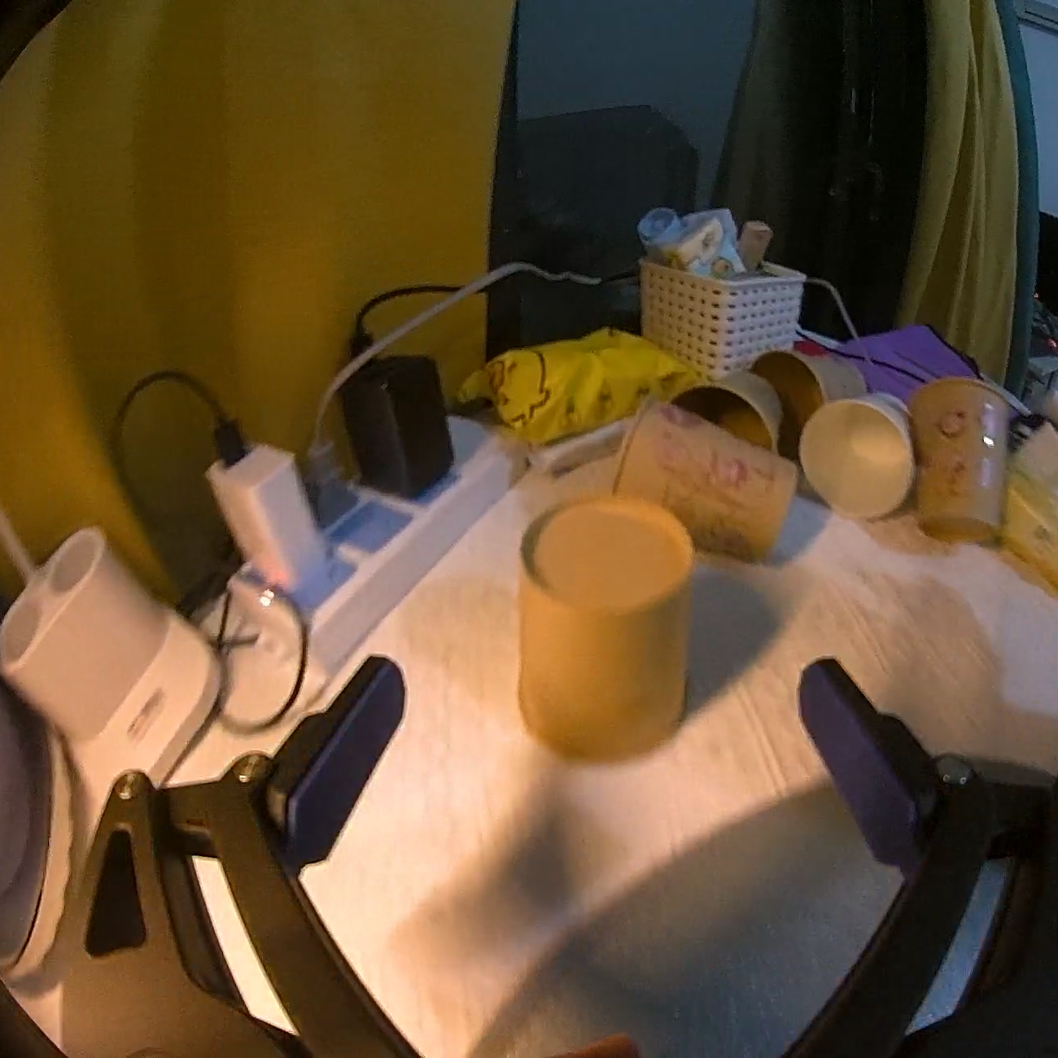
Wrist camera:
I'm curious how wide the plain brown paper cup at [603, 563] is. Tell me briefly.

5.1 centimeters, roughly.

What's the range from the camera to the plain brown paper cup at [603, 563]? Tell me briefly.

Maybe 14.4 centimeters.

